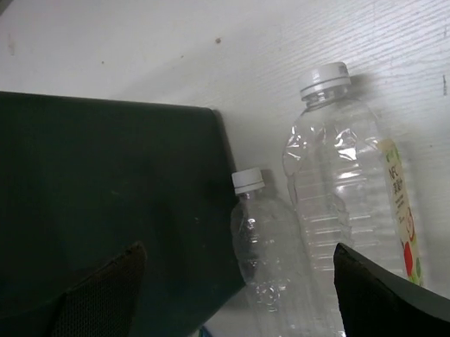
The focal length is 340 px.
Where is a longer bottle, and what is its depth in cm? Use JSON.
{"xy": [344, 169], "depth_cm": 26.4}
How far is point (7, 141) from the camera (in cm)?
20.4
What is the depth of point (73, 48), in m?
0.50
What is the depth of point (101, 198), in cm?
25.4
